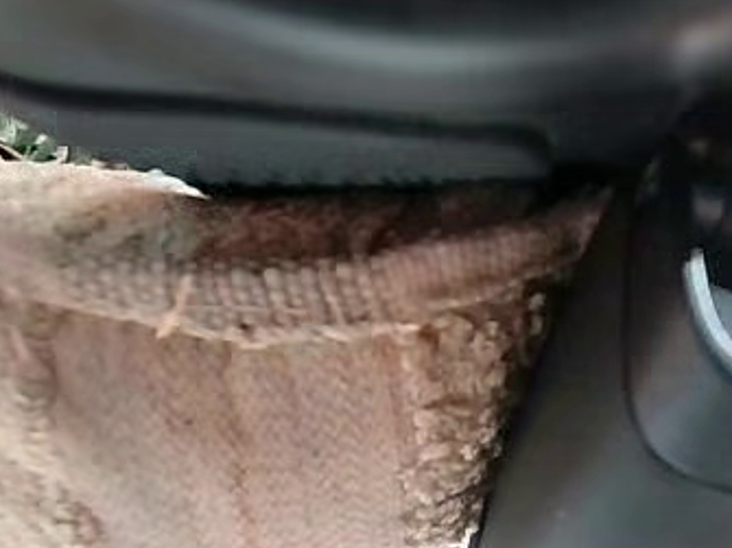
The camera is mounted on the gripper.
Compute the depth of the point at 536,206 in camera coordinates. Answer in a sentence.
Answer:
Along the camera's viewing axis, the point at 536,206 is 70 mm out.
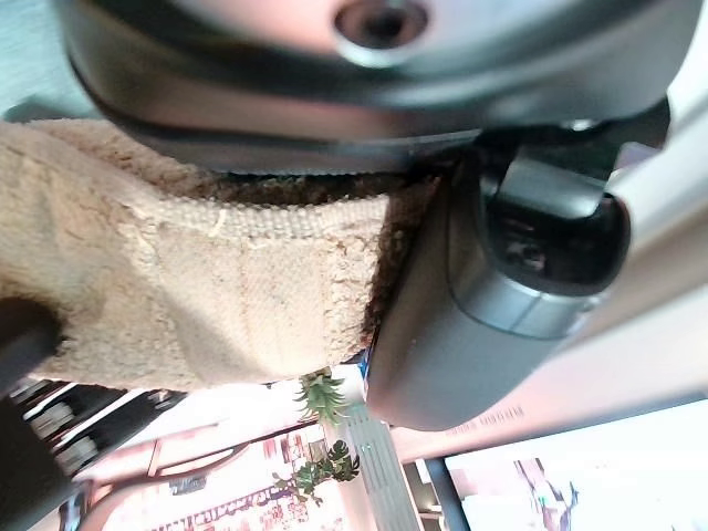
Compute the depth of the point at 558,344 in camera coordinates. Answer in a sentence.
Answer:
Along the camera's viewing axis, the point at 558,344 is 60 mm out.
